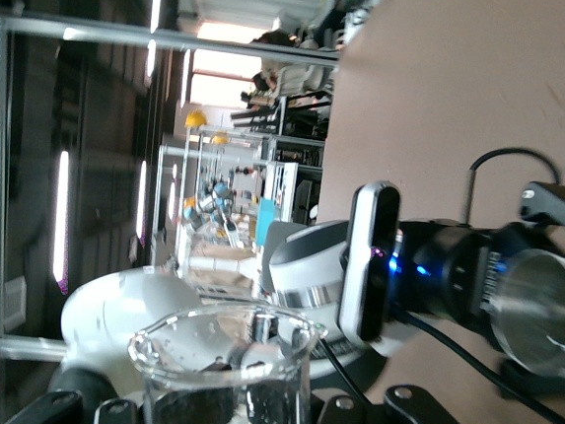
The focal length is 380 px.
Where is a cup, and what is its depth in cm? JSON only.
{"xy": [200, 354], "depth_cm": 12.4}
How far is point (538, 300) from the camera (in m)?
0.188
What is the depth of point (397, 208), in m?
0.219
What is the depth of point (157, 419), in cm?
9.5
